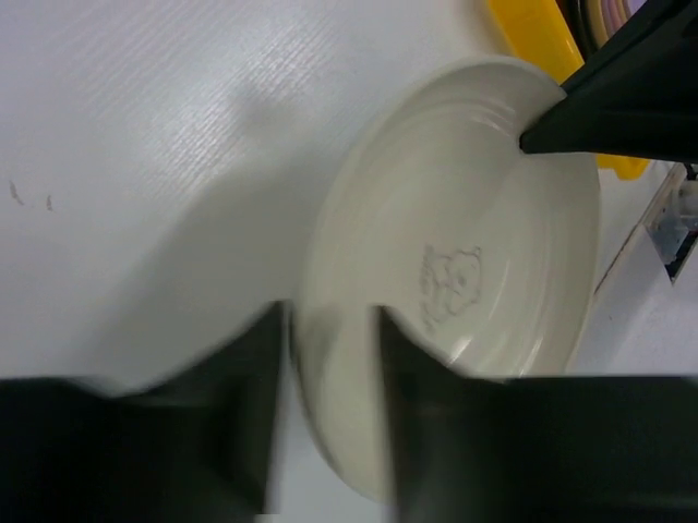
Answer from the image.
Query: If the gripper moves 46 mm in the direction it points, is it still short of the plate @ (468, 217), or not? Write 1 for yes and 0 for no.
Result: 1
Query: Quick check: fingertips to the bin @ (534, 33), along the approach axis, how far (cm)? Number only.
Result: 31.2
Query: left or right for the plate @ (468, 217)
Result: right
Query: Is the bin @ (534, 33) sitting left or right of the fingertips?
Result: right
